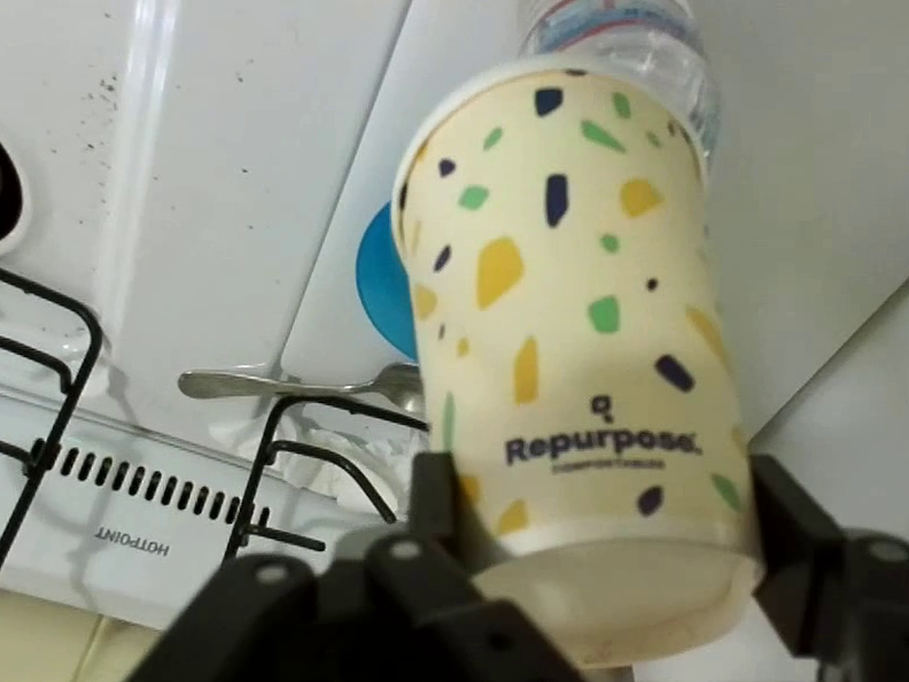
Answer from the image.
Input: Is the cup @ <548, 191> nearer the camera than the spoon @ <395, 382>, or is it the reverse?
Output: cup
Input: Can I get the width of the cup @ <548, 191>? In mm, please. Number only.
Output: 59
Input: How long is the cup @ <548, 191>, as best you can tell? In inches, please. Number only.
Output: 5.2
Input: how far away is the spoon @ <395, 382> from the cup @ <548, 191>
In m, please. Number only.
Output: 0.362
